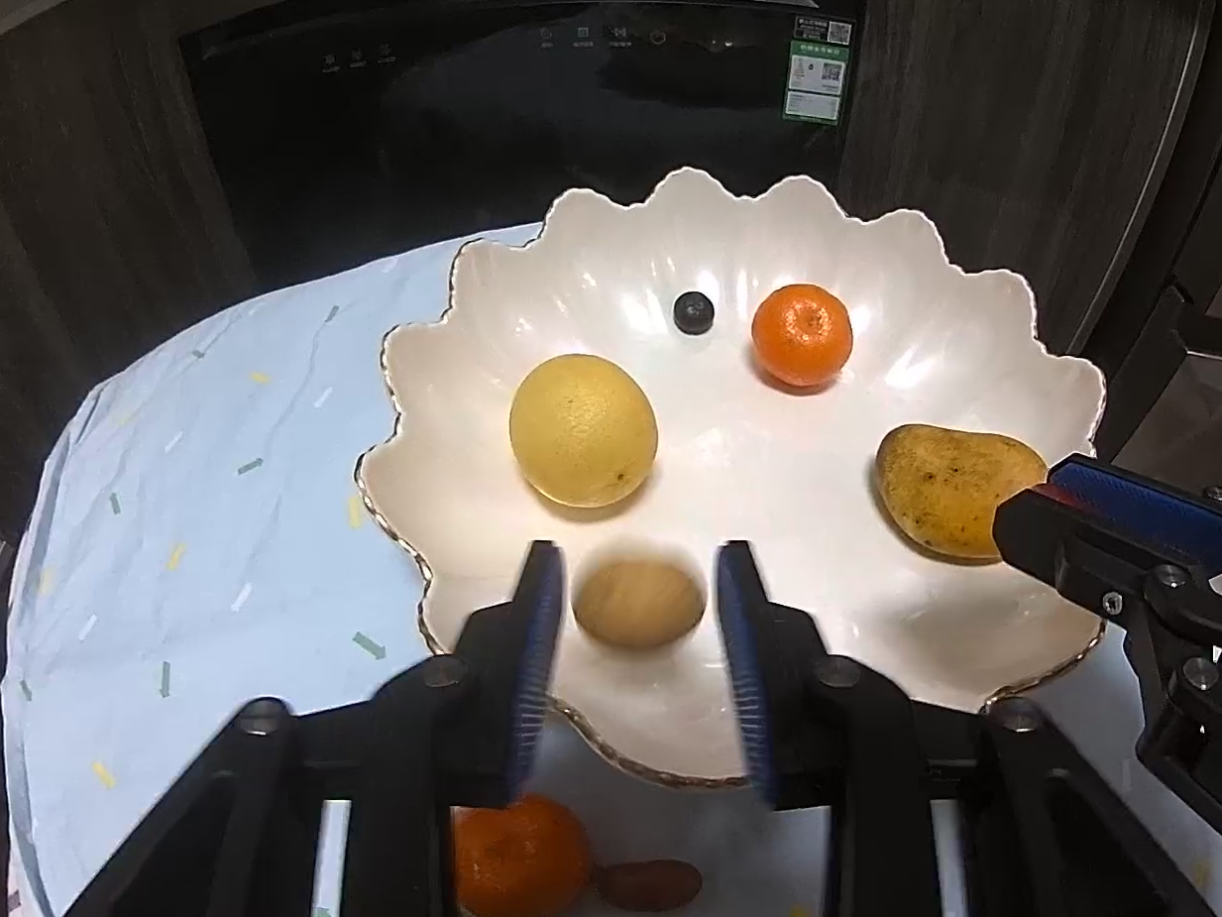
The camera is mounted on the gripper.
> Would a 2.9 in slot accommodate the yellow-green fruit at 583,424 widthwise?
Yes
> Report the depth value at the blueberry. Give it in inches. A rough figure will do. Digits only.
12
